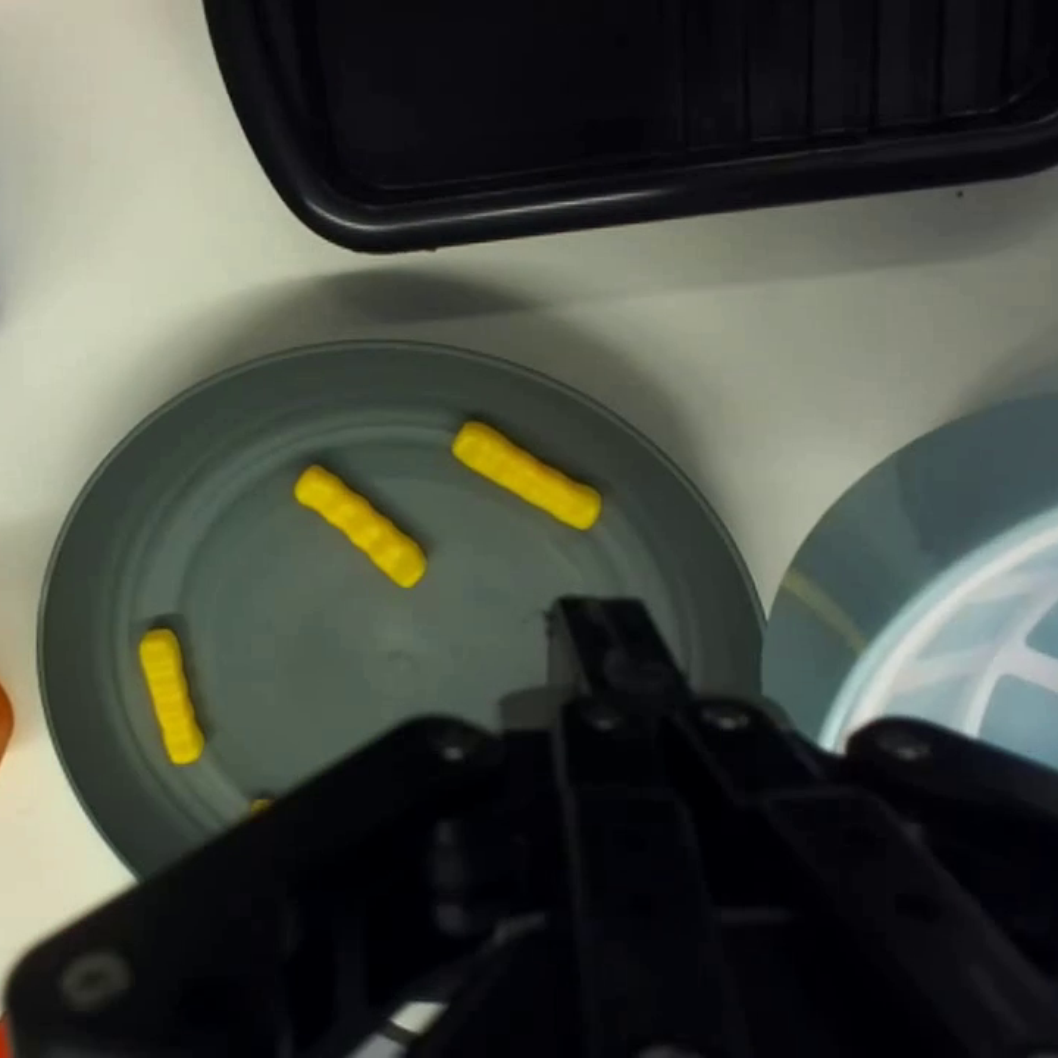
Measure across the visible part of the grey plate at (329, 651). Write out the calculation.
True size ≈ 23.2 cm
Edges: (42, 665), (681, 473)
Size in pixels = √((681 − 42)² + (665 − 473)²) = 667 px
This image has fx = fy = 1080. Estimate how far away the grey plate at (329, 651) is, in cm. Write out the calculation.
Distance from the camera = focal length × true size ÷ size in pixels = 1080 × 23.2 ÷ 667 = 37.6 cm
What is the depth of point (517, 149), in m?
0.332
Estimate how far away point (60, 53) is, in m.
0.345
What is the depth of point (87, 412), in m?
0.385
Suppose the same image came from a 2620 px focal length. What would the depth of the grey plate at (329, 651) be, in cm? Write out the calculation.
Distance from the camera = focal length × true size ÷ size in pixels = 2620 × 23.2 ÷ 667 = 91.1 cm
